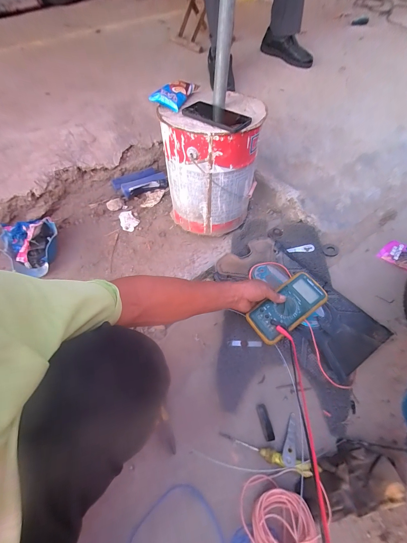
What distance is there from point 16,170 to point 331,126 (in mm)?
1254

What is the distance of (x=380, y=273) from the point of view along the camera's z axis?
0.734m

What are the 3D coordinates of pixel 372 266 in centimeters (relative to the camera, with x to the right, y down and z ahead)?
(52.7, -1.5, 75.1)

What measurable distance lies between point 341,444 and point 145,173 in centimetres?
110.0

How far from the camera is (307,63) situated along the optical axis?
1251 mm

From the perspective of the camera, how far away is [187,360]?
0.628 metres

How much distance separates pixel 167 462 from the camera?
500 mm

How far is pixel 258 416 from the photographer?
0.528 m

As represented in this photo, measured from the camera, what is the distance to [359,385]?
558mm

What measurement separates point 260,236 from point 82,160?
2.479 ft

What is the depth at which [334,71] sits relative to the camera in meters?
1.271

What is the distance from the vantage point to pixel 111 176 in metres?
1.030

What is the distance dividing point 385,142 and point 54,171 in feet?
4.424

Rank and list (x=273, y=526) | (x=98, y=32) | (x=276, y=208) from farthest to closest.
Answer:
1. (x=98, y=32)
2. (x=276, y=208)
3. (x=273, y=526)

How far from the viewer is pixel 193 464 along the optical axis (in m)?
0.496

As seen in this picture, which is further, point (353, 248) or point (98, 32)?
point (98, 32)

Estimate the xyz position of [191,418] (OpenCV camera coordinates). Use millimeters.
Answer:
(-27, 327, 538)

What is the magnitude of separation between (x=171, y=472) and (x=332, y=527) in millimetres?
309

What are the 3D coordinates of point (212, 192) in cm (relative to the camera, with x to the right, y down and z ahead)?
(2.5, -22.6, 69.0)

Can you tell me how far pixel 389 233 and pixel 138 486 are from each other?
39.60 inches

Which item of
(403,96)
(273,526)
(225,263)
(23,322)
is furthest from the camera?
(403,96)

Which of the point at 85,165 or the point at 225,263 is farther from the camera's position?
the point at 85,165
